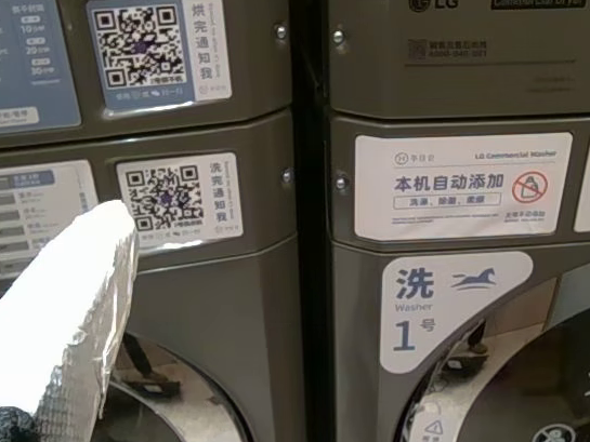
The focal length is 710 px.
<question>width of the QR sticker at pixel (x=139, y=29)?
(1) 65 mm (2) 129 mm</question>
<answer>(1) 65 mm</answer>
<question>How far away from the viewer does the QR sticker at pixel (x=139, y=29) sit?
(1) 4533 mm (2) 1088 mm (3) 2221 mm (4) 533 mm</question>
<answer>(4) 533 mm</answer>
